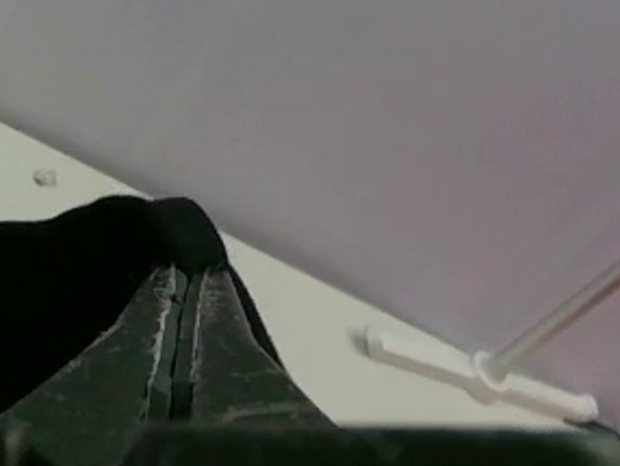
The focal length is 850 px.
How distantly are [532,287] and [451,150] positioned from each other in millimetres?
228

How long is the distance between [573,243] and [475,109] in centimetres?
22.3

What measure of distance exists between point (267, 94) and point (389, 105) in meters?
0.12

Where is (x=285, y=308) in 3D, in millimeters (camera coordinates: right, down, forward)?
(-29, 83, 949)

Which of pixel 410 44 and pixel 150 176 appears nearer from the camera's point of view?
pixel 410 44

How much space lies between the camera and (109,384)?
3.60 inches

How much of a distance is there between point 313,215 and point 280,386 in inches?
34.75

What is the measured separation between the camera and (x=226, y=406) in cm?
8.6

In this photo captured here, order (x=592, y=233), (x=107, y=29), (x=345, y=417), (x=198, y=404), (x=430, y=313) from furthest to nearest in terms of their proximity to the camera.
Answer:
(x=430, y=313)
(x=592, y=233)
(x=345, y=417)
(x=107, y=29)
(x=198, y=404)

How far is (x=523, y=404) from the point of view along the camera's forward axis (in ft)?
3.58

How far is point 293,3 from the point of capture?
807 mm

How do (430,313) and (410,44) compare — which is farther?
(430,313)

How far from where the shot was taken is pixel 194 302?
0.12 meters

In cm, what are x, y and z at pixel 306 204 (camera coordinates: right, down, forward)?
(-0.5, -3.2, 96.5)

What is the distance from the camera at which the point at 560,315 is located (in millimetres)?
982

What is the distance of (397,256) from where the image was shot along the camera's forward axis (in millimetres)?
1015

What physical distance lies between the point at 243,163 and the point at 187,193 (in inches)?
3.07

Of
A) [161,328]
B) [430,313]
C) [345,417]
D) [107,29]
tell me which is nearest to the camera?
[161,328]

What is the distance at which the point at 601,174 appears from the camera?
37.03 inches

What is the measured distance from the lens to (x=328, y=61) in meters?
0.85

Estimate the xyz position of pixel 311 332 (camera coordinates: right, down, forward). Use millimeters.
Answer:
(0, 109, 949)

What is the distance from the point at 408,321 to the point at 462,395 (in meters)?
0.11
